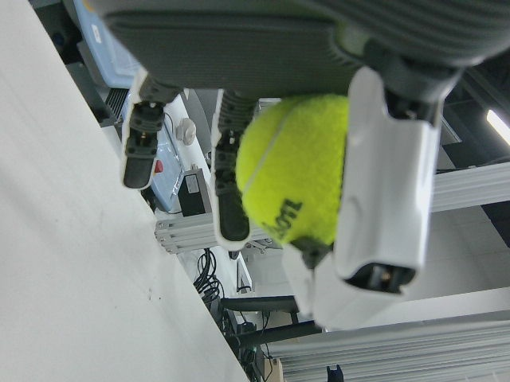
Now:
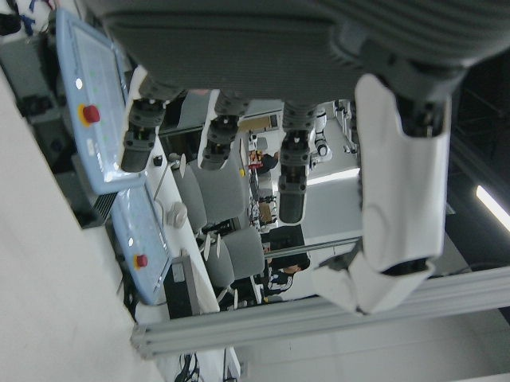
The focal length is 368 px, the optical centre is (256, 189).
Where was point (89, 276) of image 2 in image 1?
hidden
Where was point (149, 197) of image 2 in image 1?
hidden
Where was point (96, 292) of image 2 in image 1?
hidden
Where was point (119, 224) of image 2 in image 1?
hidden
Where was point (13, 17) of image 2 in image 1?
out of view
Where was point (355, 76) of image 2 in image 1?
on the gripper
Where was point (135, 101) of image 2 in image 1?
on the gripper
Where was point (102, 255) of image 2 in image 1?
hidden
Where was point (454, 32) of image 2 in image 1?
on the gripper
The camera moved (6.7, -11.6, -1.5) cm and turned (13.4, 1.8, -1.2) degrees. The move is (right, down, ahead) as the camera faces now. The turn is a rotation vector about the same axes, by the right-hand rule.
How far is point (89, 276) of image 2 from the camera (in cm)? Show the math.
In image 1: hidden, so can't triangulate
Estimated depth ~ 58.0 cm
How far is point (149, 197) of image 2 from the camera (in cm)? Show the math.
In image 1: hidden, so can't triangulate
Estimated depth ~ 84.8 cm
